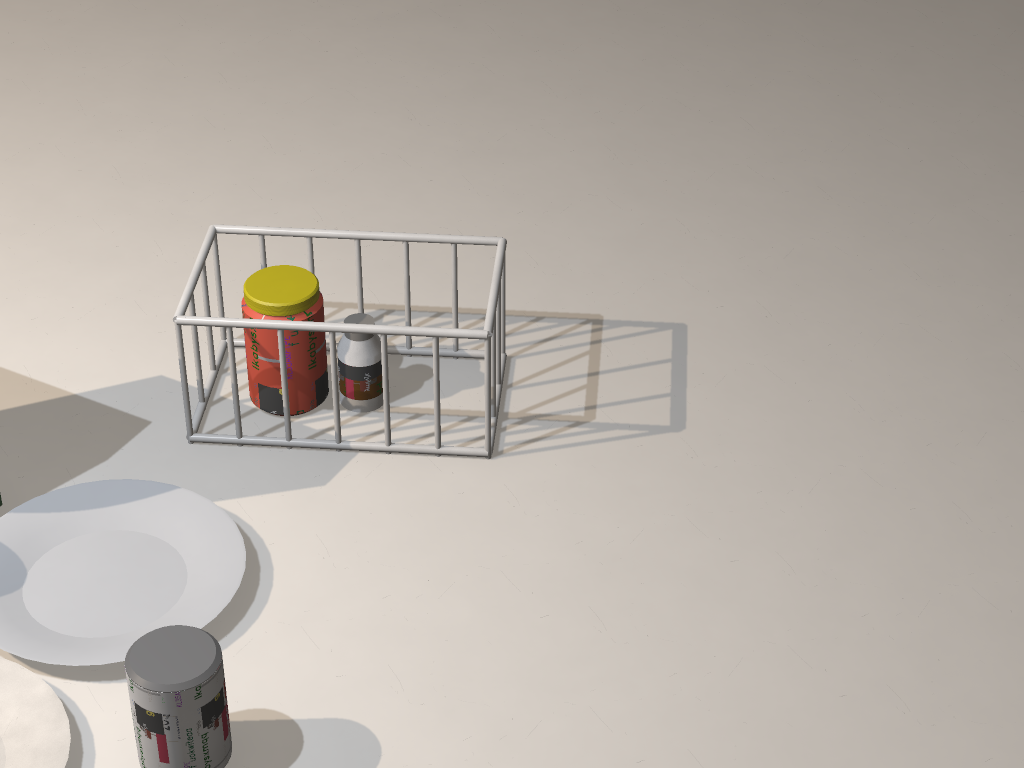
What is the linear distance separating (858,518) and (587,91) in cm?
88.3

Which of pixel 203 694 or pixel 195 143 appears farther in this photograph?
pixel 195 143

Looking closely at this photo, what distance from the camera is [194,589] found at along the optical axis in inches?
68.84

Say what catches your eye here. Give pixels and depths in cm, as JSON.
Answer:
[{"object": "bottle", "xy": [360, 368], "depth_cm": 194.4}, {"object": "jar", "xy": [301, 347], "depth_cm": 192.1}]

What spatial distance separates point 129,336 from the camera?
2.083m

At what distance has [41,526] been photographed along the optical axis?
1811 mm

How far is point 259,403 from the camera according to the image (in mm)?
1965

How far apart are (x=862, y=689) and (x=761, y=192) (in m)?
0.823

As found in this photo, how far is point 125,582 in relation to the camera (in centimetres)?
176.0

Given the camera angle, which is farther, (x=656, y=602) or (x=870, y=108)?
(x=870, y=108)

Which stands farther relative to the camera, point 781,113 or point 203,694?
point 781,113

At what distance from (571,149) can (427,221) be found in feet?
0.785

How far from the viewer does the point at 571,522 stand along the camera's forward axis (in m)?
1.836

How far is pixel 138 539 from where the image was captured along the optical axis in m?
1.808

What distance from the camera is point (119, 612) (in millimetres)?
1728

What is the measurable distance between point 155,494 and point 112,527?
1.96 inches

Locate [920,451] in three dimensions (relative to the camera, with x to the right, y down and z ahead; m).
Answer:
(0.394, 0.065, 1.926)

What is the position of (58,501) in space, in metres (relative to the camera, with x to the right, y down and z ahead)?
(-0.415, 0.108, 1.831)
